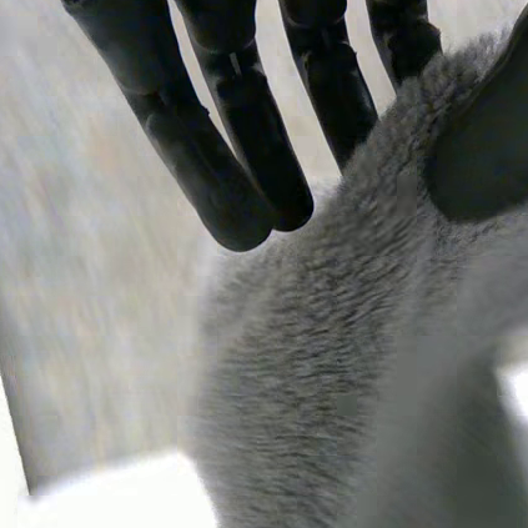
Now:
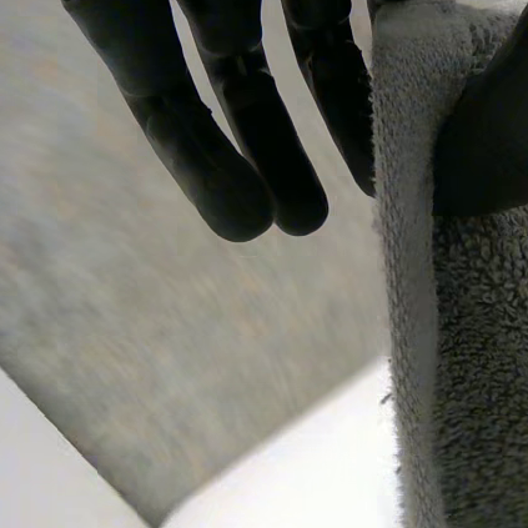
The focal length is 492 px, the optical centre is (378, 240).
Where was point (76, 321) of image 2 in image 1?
[63, 267]
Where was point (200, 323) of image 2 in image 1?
[167, 315]
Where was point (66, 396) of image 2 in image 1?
[20, 330]
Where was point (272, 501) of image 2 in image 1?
[150, 507]
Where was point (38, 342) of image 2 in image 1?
[21, 272]
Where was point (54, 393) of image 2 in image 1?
[11, 323]
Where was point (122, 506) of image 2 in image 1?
[15, 456]
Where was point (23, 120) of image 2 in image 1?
[105, 86]
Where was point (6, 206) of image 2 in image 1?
[57, 148]
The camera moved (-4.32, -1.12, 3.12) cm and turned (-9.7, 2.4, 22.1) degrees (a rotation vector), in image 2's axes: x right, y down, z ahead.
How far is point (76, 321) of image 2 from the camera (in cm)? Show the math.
Same point in image 1: (63, 267)
Lens distortion: small
Without the rotation = (63, 267) rotated by (9.7, -2.4, -22.1) degrees = (57, 307)
Parallax in x = 57 - 76 = -19 px
Pixels from centre = 57 - 378 = -321 px
Depth = (focal length * move right - pixels from centre * move ahead) / parallax = (492 * (-4.32) - (-321) * 3.12) / (-19) = (-2125.44 - (-1001.52)) / (-19) = -1123.92 / (-19) = 59.2 cm
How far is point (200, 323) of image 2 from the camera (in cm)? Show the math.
Same point in image 1: (167, 315)
Lens distortion: small
Without the rotation = (167, 315) rotated by (9.7, -2.4, -22.1) degrees = (176, 311)
Parallax in x = 176 - 200 = -24 px
Pixels from centre = 176 - 378 = -202 px
Depth = (focal length * move right - pixels from centre * move ahead) / parallax = (492 * (-4.32) - (-202) * 3.12) / (-24) = (-2125.44 - (-630.24)) / (-24) = -1495.2 / (-24) = 62.3 cm
